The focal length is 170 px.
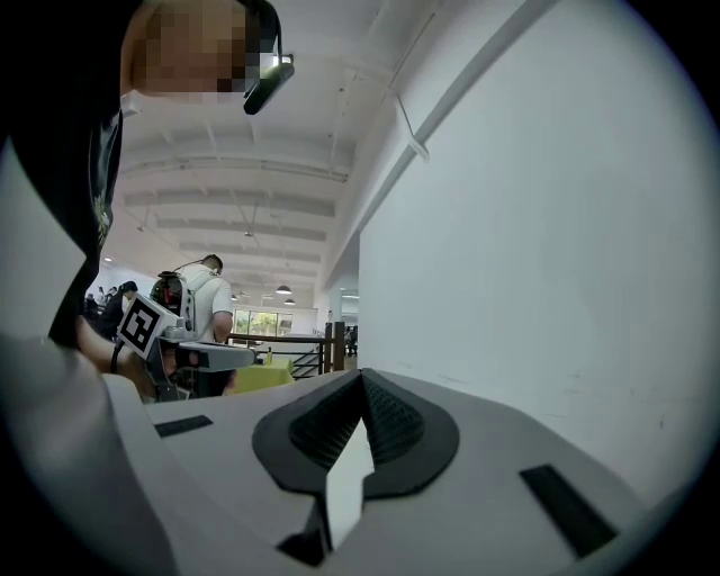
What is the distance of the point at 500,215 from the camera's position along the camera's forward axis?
1.246 ft

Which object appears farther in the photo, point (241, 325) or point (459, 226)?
point (241, 325)

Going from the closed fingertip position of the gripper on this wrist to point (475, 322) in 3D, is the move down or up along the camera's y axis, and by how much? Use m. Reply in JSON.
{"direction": "down", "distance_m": 0.054}

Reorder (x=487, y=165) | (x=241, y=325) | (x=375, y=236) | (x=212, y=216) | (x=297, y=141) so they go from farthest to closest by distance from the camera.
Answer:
(x=241, y=325)
(x=212, y=216)
(x=297, y=141)
(x=375, y=236)
(x=487, y=165)

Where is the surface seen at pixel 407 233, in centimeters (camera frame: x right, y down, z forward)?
(23.6, -27.4, 84.3)

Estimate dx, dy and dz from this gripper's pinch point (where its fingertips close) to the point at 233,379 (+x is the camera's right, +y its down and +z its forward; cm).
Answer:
(-18.6, 8.7, 9.3)

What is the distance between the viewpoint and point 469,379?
0.421 m

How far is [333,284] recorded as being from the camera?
3708 mm

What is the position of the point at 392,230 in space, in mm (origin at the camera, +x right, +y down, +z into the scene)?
(185, -348, 1013)

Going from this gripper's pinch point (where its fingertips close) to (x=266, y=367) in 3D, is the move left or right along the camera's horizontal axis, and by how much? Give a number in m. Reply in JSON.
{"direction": "left", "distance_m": 0.979}

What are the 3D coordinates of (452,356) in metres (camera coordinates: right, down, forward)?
(0.300, 0.232, 0.501)

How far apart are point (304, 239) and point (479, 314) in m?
4.296

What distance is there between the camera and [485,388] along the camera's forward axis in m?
0.365

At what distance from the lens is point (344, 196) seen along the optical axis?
236.8cm

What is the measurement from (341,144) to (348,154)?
0.164 m

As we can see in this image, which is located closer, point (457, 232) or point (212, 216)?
point (457, 232)

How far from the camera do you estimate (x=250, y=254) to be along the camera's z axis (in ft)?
14.732

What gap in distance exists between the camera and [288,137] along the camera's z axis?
1.690 meters

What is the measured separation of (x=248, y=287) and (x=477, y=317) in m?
5.740

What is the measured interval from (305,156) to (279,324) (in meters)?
4.136

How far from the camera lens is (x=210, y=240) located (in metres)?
3.936

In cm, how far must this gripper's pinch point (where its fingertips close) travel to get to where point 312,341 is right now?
241.5

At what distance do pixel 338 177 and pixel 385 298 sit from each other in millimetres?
2126

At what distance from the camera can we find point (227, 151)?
1.496m

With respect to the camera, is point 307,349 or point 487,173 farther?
point 307,349

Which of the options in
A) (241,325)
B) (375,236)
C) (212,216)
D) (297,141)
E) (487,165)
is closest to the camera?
(487,165)

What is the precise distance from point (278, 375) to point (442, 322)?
1703mm
